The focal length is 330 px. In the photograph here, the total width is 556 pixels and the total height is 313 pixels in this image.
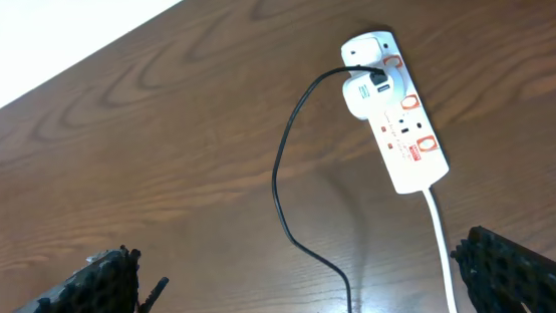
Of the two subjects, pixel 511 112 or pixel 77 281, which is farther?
pixel 511 112

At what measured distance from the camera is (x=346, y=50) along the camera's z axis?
41.5cm

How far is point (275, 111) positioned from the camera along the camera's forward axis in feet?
1.568

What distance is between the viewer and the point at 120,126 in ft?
1.940

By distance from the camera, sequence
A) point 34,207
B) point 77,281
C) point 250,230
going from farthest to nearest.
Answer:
1. point 34,207
2. point 250,230
3. point 77,281

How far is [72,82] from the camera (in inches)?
25.46

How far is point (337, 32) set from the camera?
44.9cm

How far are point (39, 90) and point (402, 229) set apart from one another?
74.5 cm

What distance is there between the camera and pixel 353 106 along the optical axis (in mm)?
382

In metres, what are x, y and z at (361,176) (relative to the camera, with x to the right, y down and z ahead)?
(0.110, 0.025, 0.426)

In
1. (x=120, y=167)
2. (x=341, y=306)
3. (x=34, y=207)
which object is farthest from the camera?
(x=34, y=207)

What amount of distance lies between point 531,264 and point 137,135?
591 millimetres

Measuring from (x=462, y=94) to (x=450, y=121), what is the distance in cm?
3.6

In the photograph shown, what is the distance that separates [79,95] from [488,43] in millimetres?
689

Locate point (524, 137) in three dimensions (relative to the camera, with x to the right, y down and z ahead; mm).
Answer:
(281, -21, 360)

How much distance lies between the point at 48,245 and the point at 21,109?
29.7 cm

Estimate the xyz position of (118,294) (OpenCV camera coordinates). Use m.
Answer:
(-0.043, 0.037, 0.090)

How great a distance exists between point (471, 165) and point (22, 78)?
803mm

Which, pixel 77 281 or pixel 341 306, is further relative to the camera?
pixel 341 306

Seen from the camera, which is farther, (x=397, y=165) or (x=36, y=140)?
(x=36, y=140)

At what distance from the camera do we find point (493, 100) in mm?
373

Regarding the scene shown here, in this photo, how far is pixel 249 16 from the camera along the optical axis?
1.657ft

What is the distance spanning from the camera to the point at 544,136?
35.2 centimetres
